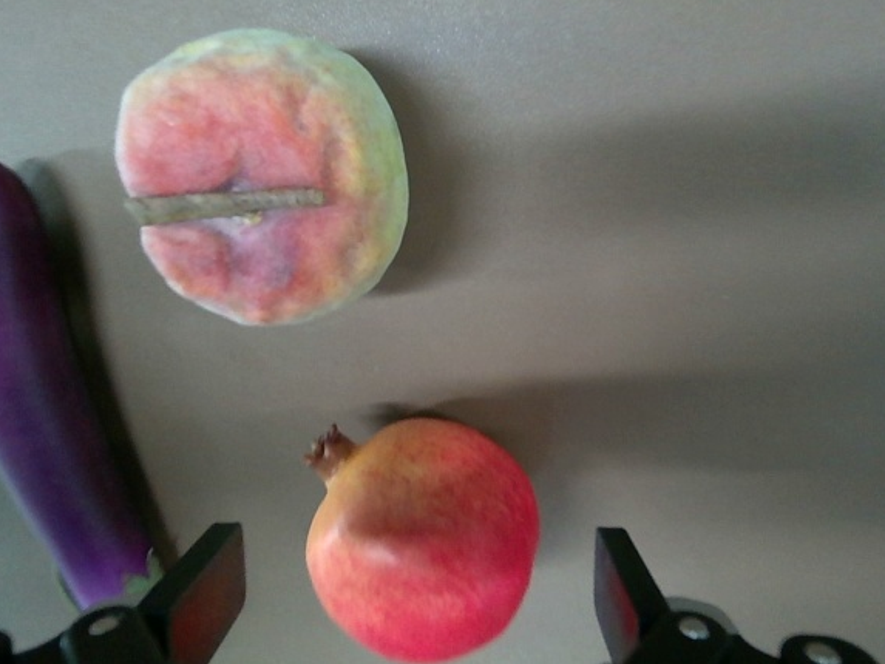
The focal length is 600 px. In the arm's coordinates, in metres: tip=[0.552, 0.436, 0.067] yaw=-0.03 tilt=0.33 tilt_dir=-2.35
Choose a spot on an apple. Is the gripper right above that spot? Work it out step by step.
Apple: at (423, 555)
Going straight down, the gripper lands at: (431, 524)
Offset right in the picture ≈ -0.001 m
Offset up in the picture ≈ -0.007 m
Picture right, in the arm's axes = (cos(yaw), sin(yaw)) = (cos(-0.03), sin(-0.03)) = (1.000, -0.030)
Picture up, in the arm's axes = (-sin(yaw), cos(yaw)) = (0.030, 1.000)
Move = offset right × picture right + offset up × picture up = -0.001 × (1.000, -0.030) + (-0.007) × (0.030, 1.000) = (-0.001, -0.007) m
Target = tip + move = (0.552, 0.436) + (-0.001, -0.007) = (0.551, 0.429) m
Length of the move = √((-0.001)² + (-0.007)²) = 0.007 m
Lined up (within 0.02 m)? 0.007 < 0.02, so yes
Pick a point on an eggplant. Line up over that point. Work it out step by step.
Eggplant: at (34, 369)
Going straight down, the gripper lands at: (431, 524)
Offset right in the picture ≈ -0.171 m
Offset up in the picture ≈ 0.016 m
Picture right, in the arm's axes = (cos(yaw), sin(yaw)) = (cos(-0.03), sin(-0.03)) = (1.000, -0.030)
Picture up, in the arm's axes = (-sin(yaw), cos(yaw)) = (0.030, 1.000)
Move = offset right × picture right + offset up × picture up = -0.171 × (1.000, -0.030) + 0.016 × (0.030, 1.000) = (-0.171, 0.021) m
Target = tip + move = (0.552, 0.436) + (-0.171, 0.021) = (0.381, 0.457) m
Length of the move = √((-0.171)² + 0.021²) = 0.172 m
Lined up to begin with (within 0.02 m)? 0.172 ≥ 0.02, so no
